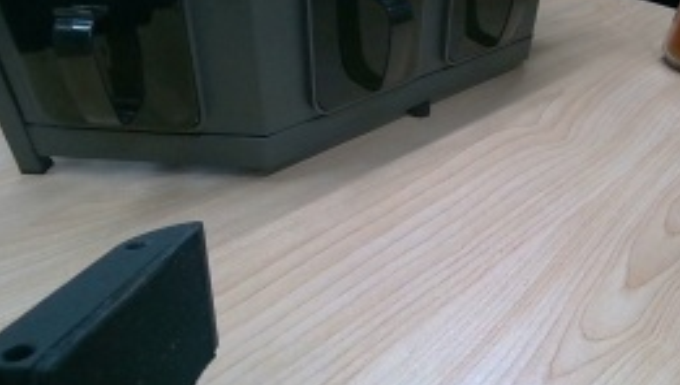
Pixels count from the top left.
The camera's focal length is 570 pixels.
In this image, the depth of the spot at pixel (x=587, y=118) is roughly 15.3 inches.
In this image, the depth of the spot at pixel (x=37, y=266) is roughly 10.7 inches.
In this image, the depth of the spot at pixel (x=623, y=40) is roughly 20.7 inches.
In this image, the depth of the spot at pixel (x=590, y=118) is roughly 15.3 inches.
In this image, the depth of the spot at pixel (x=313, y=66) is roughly 12.2 inches.
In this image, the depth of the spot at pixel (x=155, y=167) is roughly 13.3 inches.
